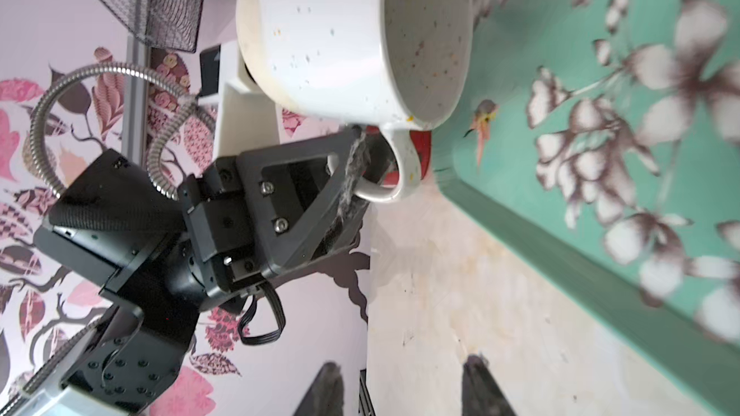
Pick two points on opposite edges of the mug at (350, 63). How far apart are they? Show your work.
True size ≈ 11.3 cm
Edge pixels: (262, 90), (471, 28)
Size in pixels = sqrt((471 - 262)^2 + (90 - 28)^2) = 218 px
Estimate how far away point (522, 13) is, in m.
0.24
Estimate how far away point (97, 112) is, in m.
0.69
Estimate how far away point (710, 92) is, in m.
0.12
